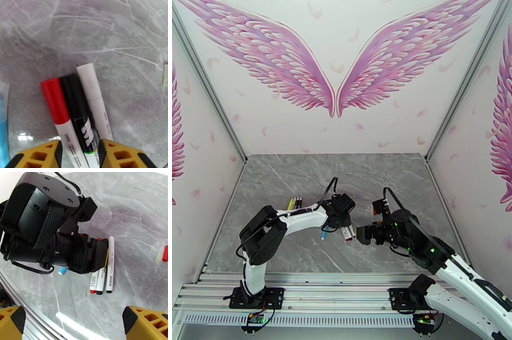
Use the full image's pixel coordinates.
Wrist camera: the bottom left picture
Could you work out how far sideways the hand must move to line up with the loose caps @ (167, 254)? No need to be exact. Right 22 centimeters.
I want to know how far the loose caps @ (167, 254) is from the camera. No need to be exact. 20 centimeters.
